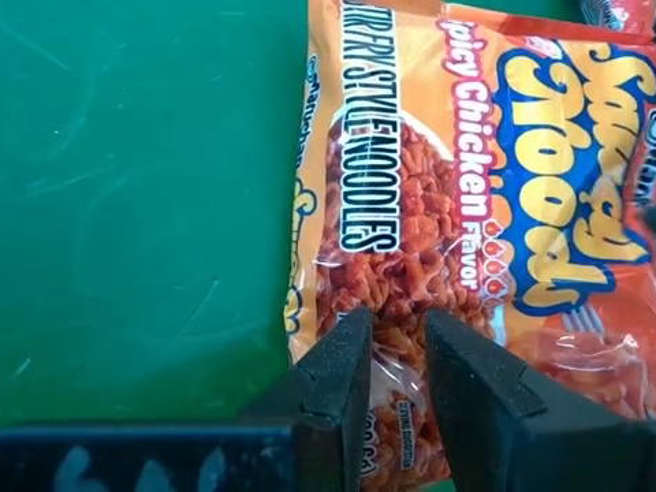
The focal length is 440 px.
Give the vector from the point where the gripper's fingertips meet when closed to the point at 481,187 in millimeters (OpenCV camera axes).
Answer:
(22, -35, 3)

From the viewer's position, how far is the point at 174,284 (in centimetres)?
9.9

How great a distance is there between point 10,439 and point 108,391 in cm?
5.8

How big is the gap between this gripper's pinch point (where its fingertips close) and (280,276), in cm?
3.2

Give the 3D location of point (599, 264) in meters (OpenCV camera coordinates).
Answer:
(0.074, 0.005, 0.115)

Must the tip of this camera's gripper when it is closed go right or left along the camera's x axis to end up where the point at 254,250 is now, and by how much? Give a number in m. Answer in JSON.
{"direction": "left", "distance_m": 0.035}

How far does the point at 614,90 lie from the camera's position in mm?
120

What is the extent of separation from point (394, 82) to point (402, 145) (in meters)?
0.016

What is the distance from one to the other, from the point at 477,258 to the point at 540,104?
4.6 centimetres

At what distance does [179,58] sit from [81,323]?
66 millimetres

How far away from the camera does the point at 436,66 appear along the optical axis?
0.112 m

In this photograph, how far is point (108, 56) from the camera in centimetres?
10.2

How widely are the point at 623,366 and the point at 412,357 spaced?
58mm

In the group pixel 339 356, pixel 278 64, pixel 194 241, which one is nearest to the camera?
pixel 339 356

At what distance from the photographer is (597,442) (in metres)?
0.038

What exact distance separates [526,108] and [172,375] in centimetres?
10.9

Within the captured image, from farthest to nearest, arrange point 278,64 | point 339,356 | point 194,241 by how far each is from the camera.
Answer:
1. point 278,64
2. point 194,241
3. point 339,356

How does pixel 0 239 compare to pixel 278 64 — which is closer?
pixel 0 239

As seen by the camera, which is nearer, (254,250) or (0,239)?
(0,239)

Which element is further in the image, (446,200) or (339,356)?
(446,200)

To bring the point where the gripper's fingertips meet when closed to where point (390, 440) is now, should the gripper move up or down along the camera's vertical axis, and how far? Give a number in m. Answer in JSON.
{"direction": "down", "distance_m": 0.026}

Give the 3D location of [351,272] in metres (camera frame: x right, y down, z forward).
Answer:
(0.006, 0.006, 0.102)

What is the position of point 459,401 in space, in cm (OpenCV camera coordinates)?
(2.3, 2.7, 7.4)

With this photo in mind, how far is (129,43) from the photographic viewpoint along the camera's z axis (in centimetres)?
10.5

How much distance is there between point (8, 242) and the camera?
0.285ft

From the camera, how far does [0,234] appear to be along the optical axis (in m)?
0.087

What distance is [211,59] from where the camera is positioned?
115 millimetres
